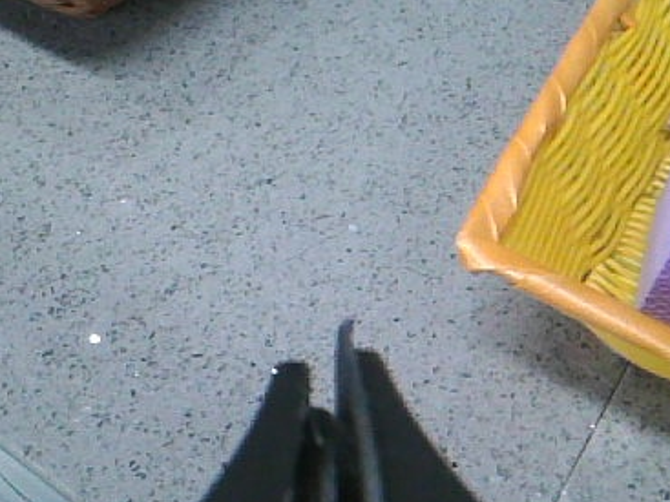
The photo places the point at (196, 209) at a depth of 387 mm.
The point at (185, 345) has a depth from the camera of 351 mm.
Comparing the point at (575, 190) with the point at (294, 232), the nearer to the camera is the point at (575, 190).
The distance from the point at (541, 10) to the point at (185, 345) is 244 mm.
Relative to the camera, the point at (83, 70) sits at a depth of 436 mm.
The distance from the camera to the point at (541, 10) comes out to 446 mm.
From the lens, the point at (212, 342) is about 352 mm away.
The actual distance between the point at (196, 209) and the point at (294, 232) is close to 45 mm.
